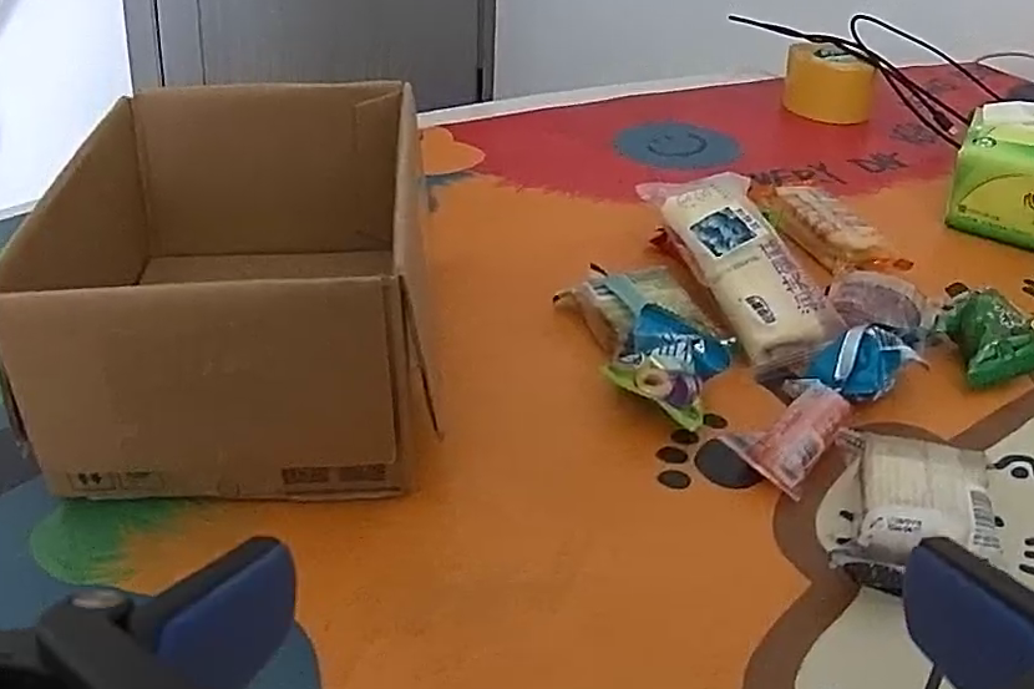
After a horizontal flip of this frame, like a selfie preview, where would the tape roll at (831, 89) appear: left or right?
=> left
Imagine arms parked at each side of the frame. Which arm, left or right, would need to stretch more to reach the tape roll?
=> left
